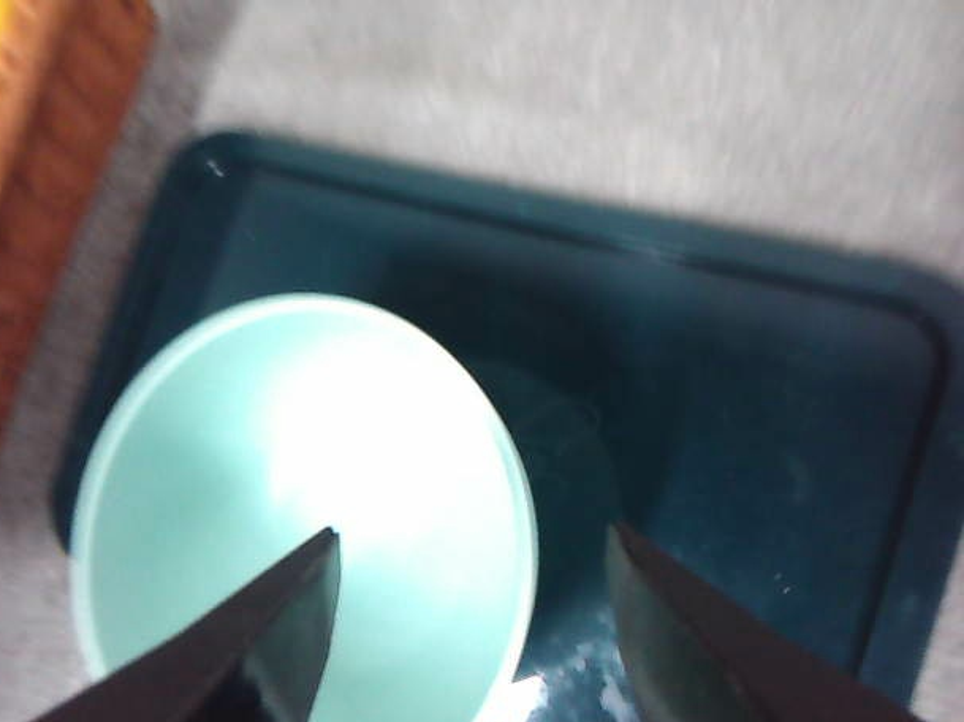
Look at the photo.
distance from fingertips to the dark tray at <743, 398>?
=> Around 10.1 cm to the dark tray at <743, 398>.
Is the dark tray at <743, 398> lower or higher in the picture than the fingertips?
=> The dark tray at <743, 398> is higher in the picture.
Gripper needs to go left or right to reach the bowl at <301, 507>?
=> Left, as far as I can tell.
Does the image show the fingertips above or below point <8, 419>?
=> The fingertips appear below point <8, 419> in the image.
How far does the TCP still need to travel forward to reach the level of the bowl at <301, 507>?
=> About 8.9 cm, forward only.
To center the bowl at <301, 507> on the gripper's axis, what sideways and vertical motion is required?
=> It's 5.3 cm left and 4.6 cm down in the gripper's frame.
